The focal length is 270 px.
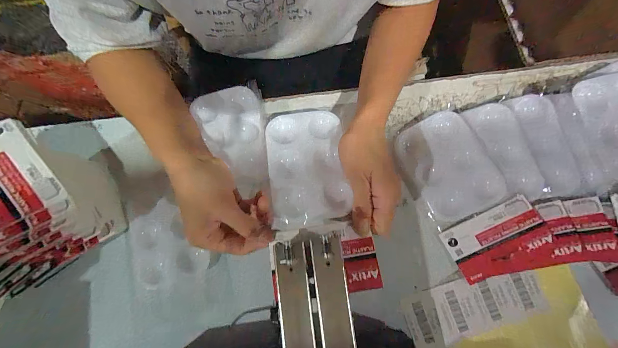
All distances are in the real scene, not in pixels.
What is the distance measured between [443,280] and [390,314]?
7.3 cm

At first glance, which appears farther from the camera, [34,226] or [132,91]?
[132,91]

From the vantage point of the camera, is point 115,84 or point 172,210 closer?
point 115,84

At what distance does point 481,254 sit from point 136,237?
1.328 ft

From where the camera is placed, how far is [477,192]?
0.313 meters

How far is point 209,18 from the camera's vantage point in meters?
0.263

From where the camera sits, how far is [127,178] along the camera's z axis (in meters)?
0.344

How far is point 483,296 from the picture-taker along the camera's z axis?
307mm

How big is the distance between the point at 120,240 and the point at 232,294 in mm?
152

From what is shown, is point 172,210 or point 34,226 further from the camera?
point 172,210

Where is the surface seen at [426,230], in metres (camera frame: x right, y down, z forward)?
(0.142, 0.068, 0.322)

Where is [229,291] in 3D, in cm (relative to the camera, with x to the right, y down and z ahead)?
(-9.2, 13.7, 31.0)

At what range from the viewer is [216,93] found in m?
0.332

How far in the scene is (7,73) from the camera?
60.6 centimetres

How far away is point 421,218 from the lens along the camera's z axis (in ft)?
1.068

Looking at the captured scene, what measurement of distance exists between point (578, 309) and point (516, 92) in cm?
27.2

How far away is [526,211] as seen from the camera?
0.971ft

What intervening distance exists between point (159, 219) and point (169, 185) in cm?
4.2

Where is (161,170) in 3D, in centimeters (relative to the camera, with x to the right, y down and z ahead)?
(-18.9, -0.5, 34.2)

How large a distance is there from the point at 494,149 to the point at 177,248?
1.311ft

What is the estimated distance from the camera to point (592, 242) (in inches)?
11.13
